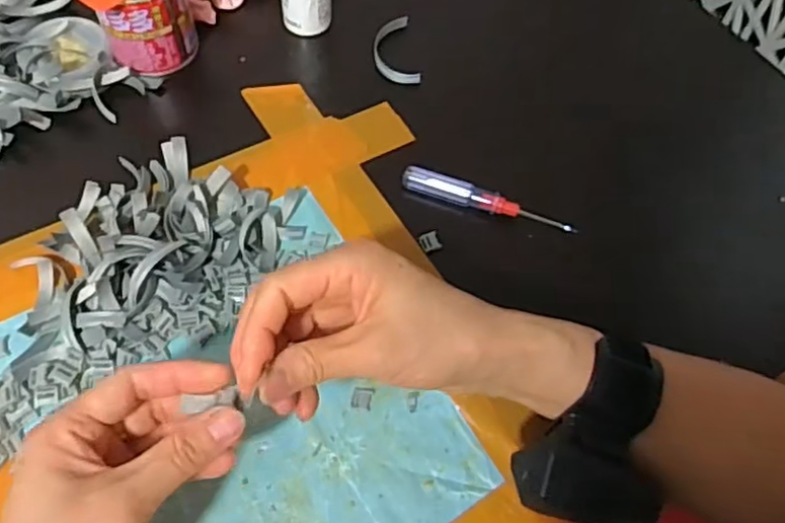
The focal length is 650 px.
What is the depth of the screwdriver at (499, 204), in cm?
45.2
